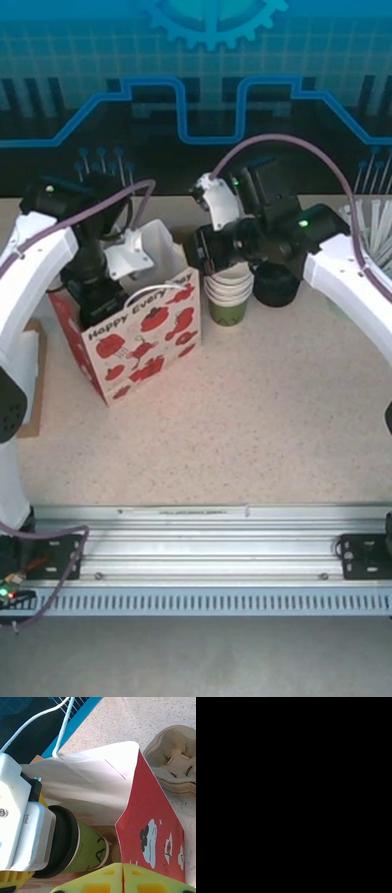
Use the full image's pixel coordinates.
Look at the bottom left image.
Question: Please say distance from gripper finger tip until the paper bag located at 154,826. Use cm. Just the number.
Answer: 6.0

